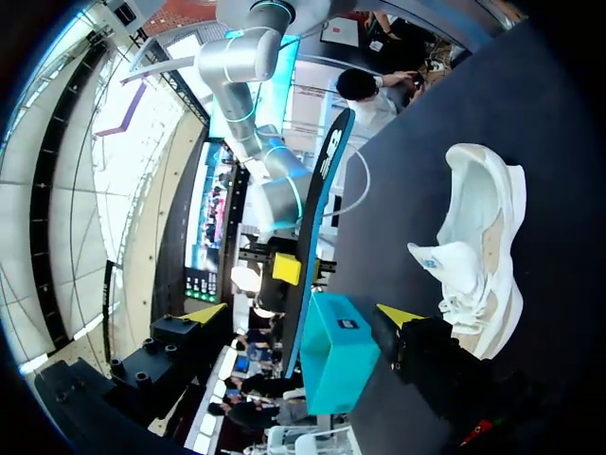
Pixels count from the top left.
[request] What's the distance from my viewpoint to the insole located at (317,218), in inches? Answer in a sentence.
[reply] Seen from the camera, the insole located at (317,218) lies at a depth of 5.7 inches.
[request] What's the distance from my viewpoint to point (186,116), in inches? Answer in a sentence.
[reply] Seen from the camera, point (186,116) lies at a depth of 182.1 inches.
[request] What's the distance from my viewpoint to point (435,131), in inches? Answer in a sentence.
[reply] Seen from the camera, point (435,131) lies at a depth of 13.0 inches.
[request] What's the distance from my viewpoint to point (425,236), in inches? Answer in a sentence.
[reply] Seen from the camera, point (425,236) lies at a depth of 14.1 inches.
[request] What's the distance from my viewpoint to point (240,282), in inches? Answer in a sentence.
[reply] Seen from the camera, point (240,282) lies at a depth of 216.8 inches.
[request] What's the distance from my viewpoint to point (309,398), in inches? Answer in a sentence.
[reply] Seen from the camera, point (309,398) lies at a depth of 19.2 inches.
